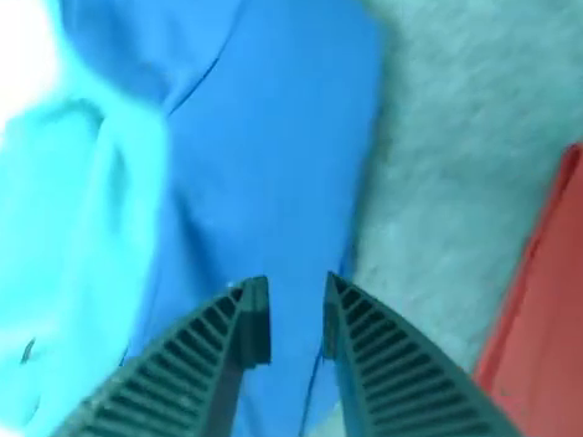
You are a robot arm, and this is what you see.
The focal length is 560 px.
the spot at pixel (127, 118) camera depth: 216 millimeters.
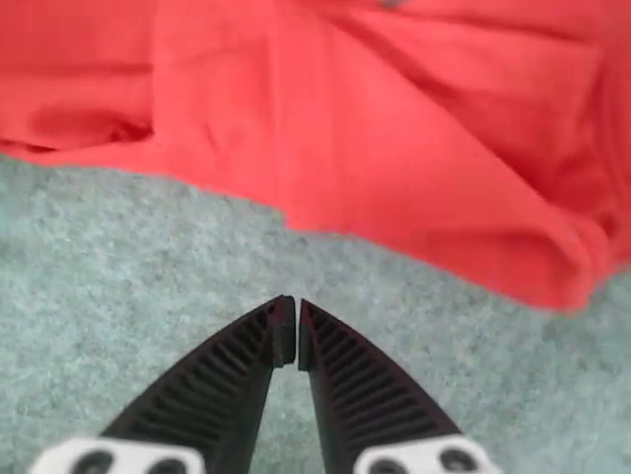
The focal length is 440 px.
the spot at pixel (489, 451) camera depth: 204 millimeters.
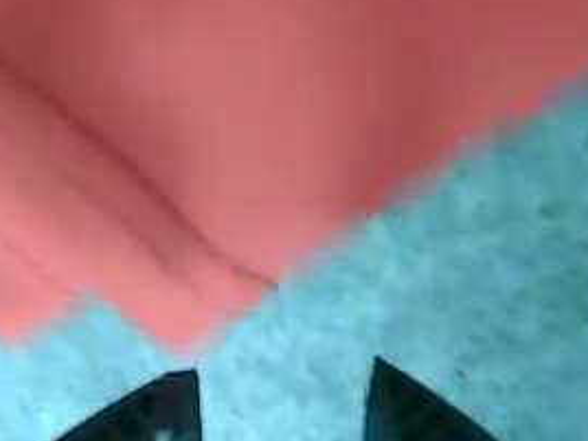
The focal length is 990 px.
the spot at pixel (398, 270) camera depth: 154 millimeters.
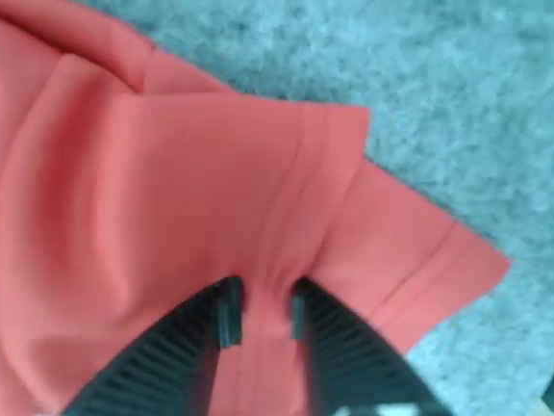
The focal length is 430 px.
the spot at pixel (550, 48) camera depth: 105 millimeters.
